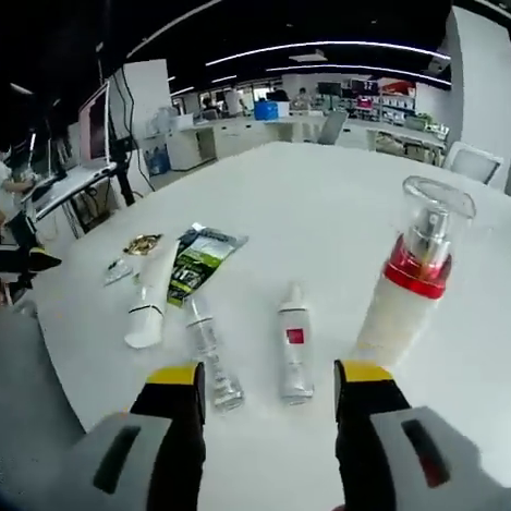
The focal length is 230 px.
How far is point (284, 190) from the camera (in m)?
0.509
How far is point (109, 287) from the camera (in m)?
0.290
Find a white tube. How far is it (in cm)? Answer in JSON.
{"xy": [146, 315], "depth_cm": 21.2}
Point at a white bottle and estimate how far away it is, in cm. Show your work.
Pixel: (294, 318)
Endpoints: (281, 343), (311, 342)
Span in pixels = √((311 − 281)² + (343 − 342)²) = 30 px
Actual span ≈ 2.4 cm
Distance = focal length × actual span ÷ span in pixels = 230 × 2.4 ÷ 30 = 18.4 cm
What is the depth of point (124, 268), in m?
0.322
